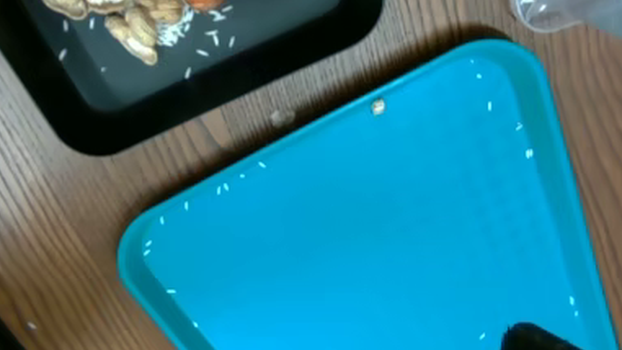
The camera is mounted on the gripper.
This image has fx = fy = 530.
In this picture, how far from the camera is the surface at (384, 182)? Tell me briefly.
Measured from the camera, the surface at (384, 182) is 15 inches away.
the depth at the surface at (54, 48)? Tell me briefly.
The surface at (54, 48) lies at roughly 11 inches from the camera.
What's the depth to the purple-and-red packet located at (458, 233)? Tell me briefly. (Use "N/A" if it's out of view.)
N/A
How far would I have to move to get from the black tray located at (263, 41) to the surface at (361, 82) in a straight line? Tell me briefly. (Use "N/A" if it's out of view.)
The distance from the black tray located at (263, 41) to the surface at (361, 82) is 3 inches.
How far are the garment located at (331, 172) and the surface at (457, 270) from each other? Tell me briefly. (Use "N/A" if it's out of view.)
N/A
